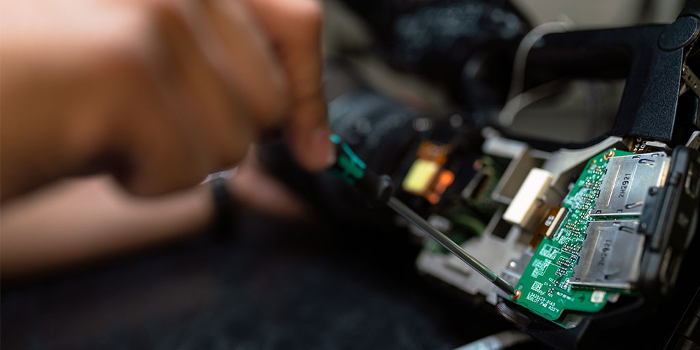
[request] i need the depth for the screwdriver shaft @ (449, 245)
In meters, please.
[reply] 0.201 metres
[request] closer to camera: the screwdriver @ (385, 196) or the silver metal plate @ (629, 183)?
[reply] the silver metal plate
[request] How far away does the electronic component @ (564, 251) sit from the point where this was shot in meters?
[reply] 0.187 metres
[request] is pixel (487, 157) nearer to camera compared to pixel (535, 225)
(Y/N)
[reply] N
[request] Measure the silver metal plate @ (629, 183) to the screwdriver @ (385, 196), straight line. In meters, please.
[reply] 0.092 metres
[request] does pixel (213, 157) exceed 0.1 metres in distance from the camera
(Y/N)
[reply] Y
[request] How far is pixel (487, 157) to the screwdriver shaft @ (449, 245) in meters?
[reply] 0.067 metres
